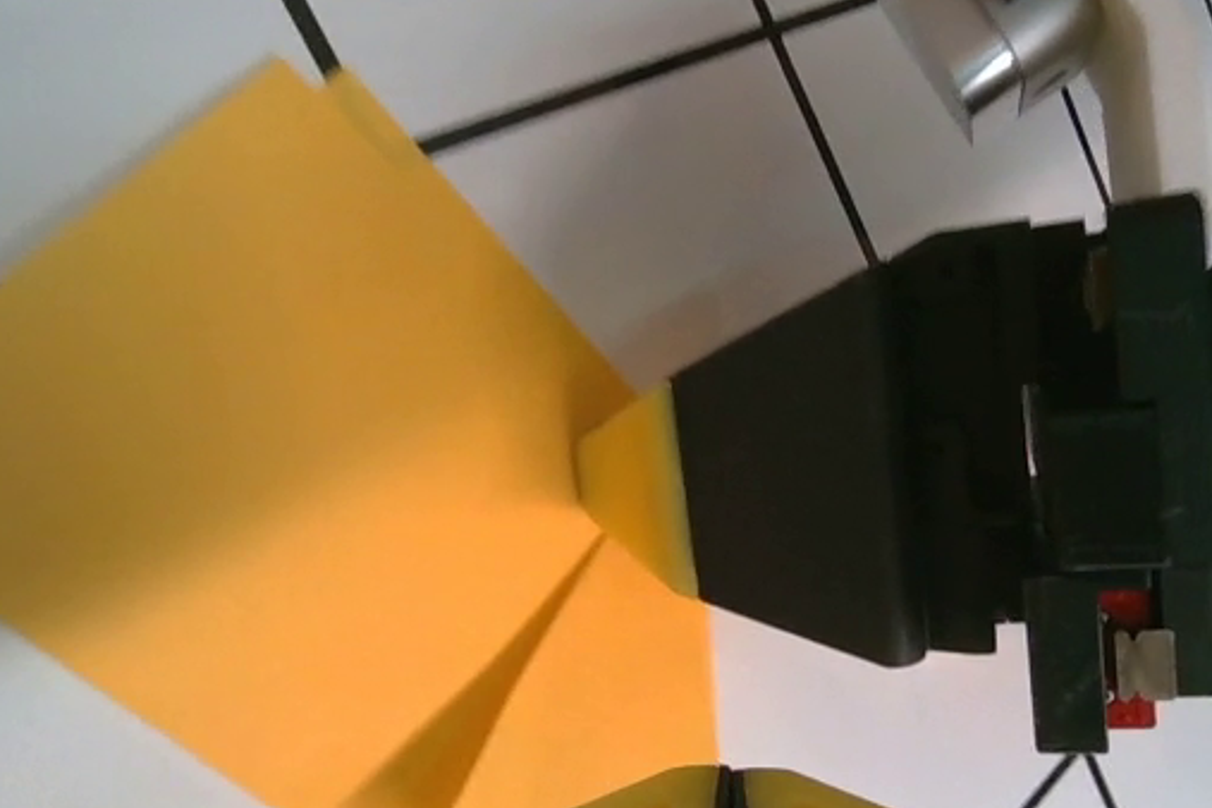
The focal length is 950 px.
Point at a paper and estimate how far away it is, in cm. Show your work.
Pixel: (276, 407)
Edge pixels: (137, 711), (575, 330)
Size in pixels = sqrt((575 - 137)**2 + (711 - 330)**2) = 581 px
Physical size ~ 9.6 cm
Depth = focal length * physical size / size in pixels = 950 * 9.6 / 581 = 15.7 cm
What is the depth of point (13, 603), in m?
0.132
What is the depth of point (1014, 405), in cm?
13.3
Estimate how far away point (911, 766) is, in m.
0.222
